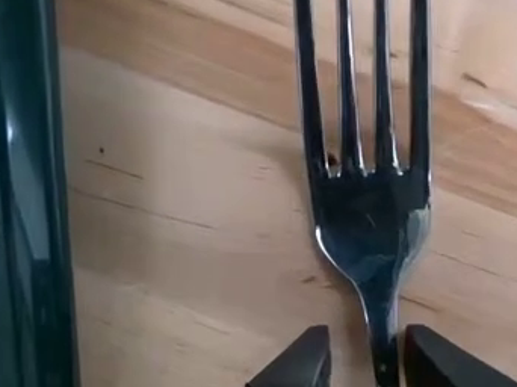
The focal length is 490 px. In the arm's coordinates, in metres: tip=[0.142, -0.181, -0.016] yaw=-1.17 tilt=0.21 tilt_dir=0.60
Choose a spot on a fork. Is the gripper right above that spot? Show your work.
Fork: pixel (371, 200)
Going straight down, the gripper lands at: (372, 342)
Error right in the picture ≈ -0.002 m
Error up in the picture ≈ 0.032 m
Picture right, in the arm's axes = (cos(yaw), sin(yaw)) = (cos(-1.17), sin(-1.17)) = (0.390, -0.921)
Picture up, in the arm's axes = (-sin(yaw), cos(yaw)) = (0.921, 0.390)
Move = error right * picture right + error up * picture up = -0.002 * (0.390, -0.921) + 0.032 * (0.921, 0.390) = (0.029, 0.014) m
Goal = tip + move = (0.142, -0.181) + (0.029, 0.014) = (0.171, -0.167) m
Length of the move = sqrt(0.029^2 + 0.014^2) = 0.032 m
Lined up (within 0.02 m)? 0.032 >= 0.02, so no
